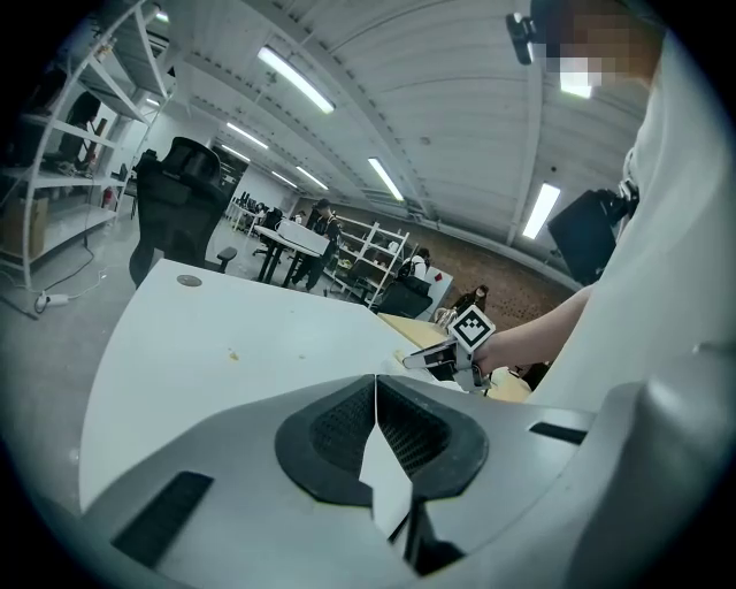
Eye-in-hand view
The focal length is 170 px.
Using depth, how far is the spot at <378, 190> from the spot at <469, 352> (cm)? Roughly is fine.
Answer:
Around 465 cm
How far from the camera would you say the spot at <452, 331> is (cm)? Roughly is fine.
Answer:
Around 31 cm
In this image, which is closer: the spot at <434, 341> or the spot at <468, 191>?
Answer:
The spot at <434, 341>
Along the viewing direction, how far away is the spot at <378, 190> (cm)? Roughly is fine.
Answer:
Around 406 cm
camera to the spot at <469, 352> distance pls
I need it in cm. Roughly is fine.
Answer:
Around 29 cm
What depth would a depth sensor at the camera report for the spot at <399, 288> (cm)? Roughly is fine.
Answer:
Around 201 cm
